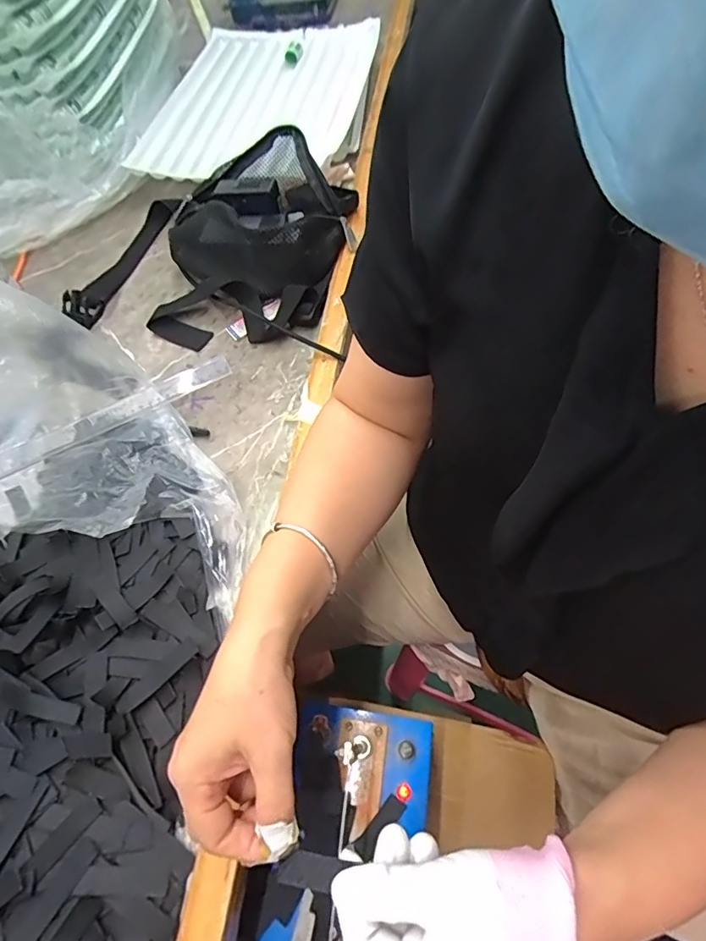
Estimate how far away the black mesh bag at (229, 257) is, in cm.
61.8
